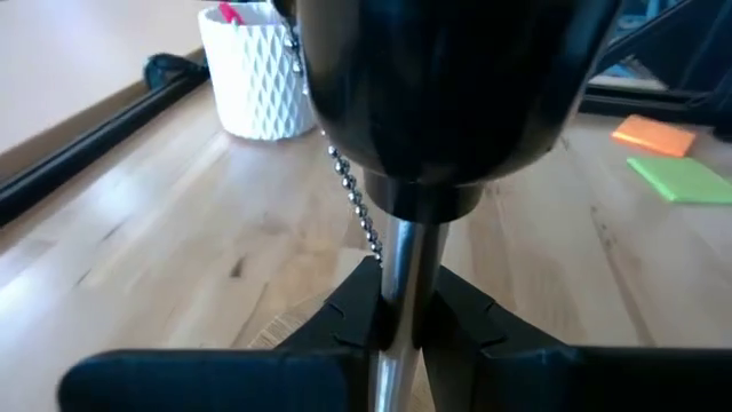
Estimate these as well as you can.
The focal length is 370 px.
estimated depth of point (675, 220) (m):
0.346
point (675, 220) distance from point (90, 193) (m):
0.542
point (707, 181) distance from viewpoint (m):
0.402
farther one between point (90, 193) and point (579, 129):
point (579, 129)
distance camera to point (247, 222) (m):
0.313
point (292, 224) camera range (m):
0.314
